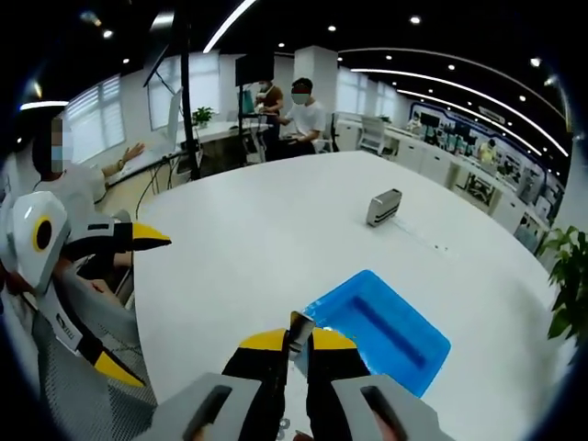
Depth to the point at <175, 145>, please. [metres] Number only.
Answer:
0.573
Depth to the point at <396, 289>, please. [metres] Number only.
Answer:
0.290
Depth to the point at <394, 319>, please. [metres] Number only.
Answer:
0.225
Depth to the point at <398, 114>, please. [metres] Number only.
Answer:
4.543
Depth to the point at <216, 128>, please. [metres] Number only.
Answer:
2.043
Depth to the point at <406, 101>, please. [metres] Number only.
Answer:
4.385
